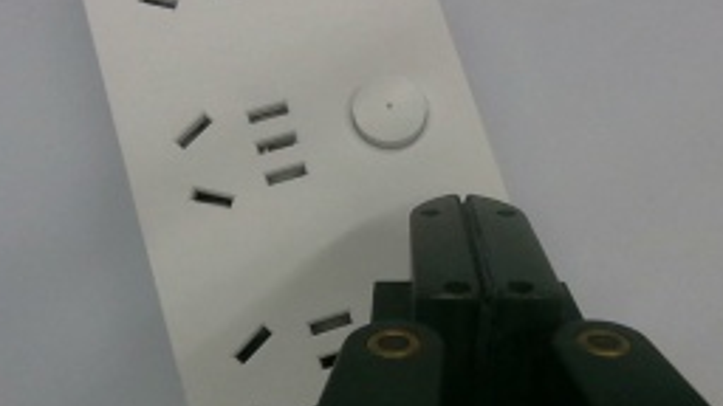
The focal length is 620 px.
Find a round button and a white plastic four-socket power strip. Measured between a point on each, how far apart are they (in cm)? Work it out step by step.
Round button: pixel (391, 108), depth ~ 12.1 cm
White plastic four-socket power strip: pixel (295, 114), depth ~ 12.1 cm
Difference in the image plane ~ 1.9 cm
Depth difference = 12.1 - 12.1 = 0.0 cm
Total distance = sqrt(difference in the image plane**2 + depth difference**2) = sqrt(1.9**2 + 0.0**2) = 1.9 cm
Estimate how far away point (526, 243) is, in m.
0.093
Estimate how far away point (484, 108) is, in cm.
15.6
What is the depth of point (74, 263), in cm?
14.2
